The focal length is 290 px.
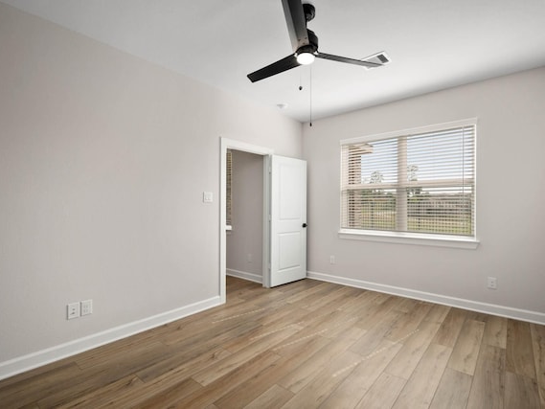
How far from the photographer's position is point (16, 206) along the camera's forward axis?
225 cm

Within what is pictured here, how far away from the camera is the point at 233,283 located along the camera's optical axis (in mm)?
4652

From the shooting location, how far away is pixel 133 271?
2.90 meters

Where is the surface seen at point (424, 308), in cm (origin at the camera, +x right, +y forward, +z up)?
(182, 338, -125)

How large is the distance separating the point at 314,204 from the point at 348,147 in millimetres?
1064

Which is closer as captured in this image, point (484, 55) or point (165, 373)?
point (165, 373)

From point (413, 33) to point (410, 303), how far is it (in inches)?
118

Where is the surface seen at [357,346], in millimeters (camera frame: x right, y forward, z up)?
(759, 2534, -1255)

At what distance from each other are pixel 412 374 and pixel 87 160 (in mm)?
3149

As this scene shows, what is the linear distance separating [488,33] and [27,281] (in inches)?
165

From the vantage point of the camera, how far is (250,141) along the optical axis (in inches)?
159

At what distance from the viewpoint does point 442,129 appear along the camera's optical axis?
357 cm

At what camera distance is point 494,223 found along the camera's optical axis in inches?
125

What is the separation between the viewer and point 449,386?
195 cm

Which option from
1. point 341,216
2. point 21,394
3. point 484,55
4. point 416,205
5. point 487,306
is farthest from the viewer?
point 341,216

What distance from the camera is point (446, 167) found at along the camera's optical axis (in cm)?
355

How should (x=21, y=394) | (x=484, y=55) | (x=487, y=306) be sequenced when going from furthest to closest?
(x=487, y=306)
(x=484, y=55)
(x=21, y=394)

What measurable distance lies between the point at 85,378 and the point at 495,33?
13.8 feet

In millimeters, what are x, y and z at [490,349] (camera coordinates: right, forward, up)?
(1891, 2424, -1250)

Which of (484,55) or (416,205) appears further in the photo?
(416,205)

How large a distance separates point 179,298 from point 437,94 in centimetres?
398

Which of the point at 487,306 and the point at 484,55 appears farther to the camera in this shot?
the point at 487,306

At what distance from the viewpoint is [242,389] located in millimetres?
1964
